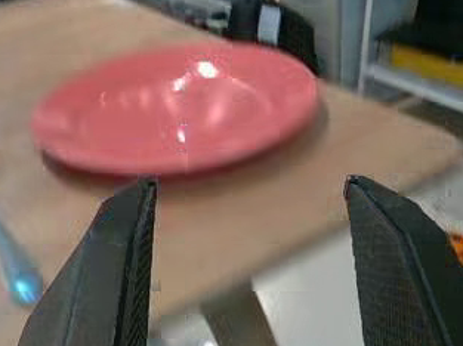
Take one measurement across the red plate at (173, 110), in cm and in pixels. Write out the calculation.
True span ≈ 19.9 cm
Edge pixels: (34, 136), (315, 84)
Span in the image = √((315 - 34)² + (136 - 84)²) = 286 px
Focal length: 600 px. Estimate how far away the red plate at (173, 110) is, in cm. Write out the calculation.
Distance = focal length · true span / span in the image = 600 · 19.9 / 286 = 41.7 cm
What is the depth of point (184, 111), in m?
0.435
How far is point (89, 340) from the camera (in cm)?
6.8
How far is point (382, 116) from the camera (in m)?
0.395
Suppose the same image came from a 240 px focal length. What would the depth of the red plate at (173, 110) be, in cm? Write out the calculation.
Distance = focal length · true span / span in the image = 240 · 19.9 / 286 = 16.7 cm
